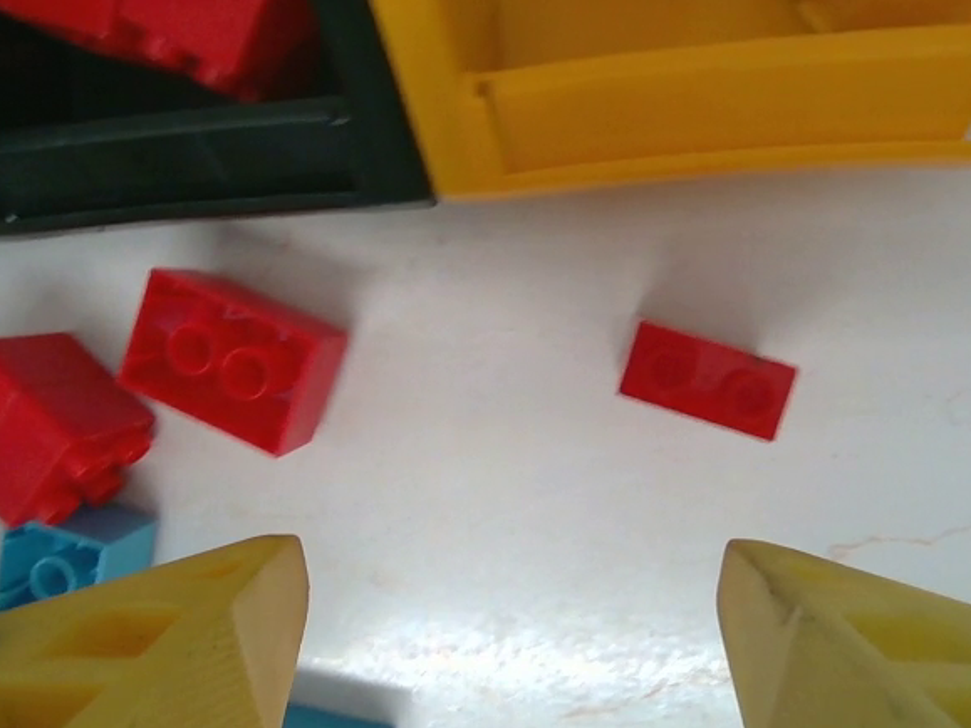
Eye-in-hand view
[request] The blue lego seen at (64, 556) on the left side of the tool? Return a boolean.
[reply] True
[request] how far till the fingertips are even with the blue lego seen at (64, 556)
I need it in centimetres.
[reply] 6.1 centimetres.
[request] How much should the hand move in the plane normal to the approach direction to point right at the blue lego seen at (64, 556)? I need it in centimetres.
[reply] Left: 12.1 centimetres / down: 6.0 centimetres.
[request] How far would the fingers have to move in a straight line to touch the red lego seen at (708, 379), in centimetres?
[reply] 5.6 centimetres.
